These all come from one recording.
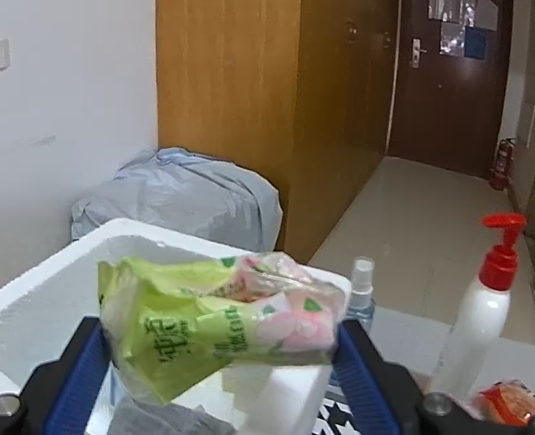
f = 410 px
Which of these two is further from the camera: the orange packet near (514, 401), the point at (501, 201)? the point at (501, 201)
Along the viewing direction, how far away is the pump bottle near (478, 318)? about 26 centimetres
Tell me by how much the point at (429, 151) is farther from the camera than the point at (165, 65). about 207 centimetres
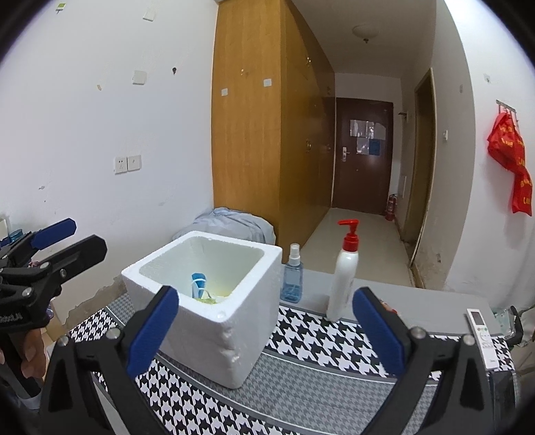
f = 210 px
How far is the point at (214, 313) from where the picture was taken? about 19 centimetres
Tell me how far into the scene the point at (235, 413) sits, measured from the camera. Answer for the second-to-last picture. about 28 centimetres
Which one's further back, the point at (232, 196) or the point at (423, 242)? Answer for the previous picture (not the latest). the point at (423, 242)
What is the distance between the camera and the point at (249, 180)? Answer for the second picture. about 155 centimetres
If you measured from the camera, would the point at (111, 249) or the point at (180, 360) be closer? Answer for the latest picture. the point at (180, 360)
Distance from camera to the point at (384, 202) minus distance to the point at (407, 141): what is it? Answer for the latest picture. about 82 centimetres
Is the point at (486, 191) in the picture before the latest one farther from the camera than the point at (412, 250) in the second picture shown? yes
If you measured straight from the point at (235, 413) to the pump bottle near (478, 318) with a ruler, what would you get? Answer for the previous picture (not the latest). about 19 centimetres
